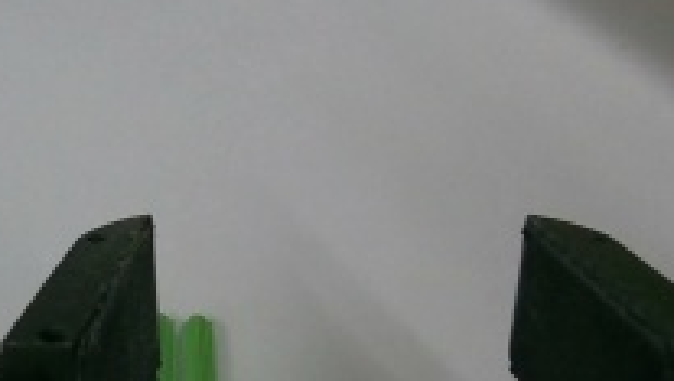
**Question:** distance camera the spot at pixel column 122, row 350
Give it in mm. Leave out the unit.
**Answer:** 79

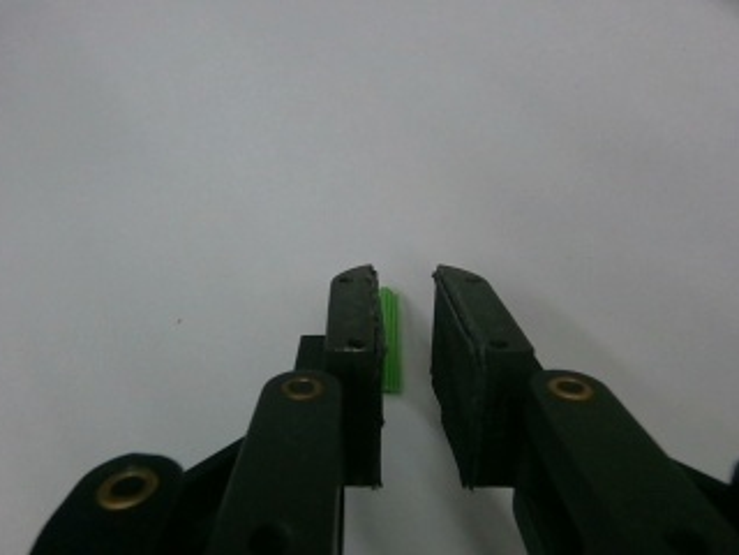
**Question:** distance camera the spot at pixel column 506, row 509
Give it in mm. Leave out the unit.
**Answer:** 106

